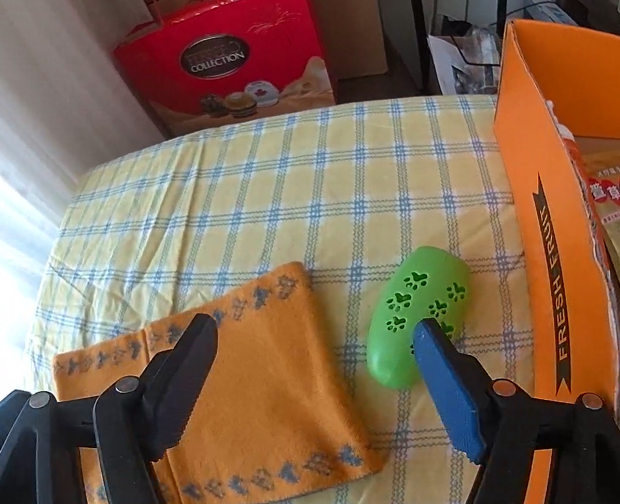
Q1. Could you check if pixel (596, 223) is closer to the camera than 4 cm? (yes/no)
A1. No

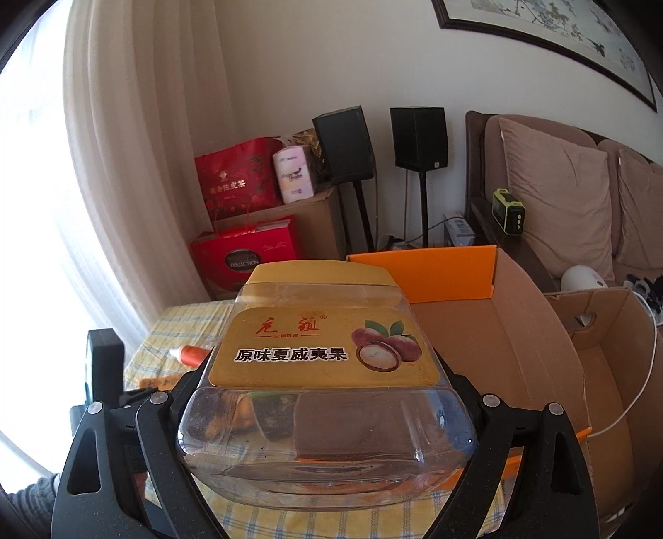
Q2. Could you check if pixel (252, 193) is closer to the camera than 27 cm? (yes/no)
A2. No

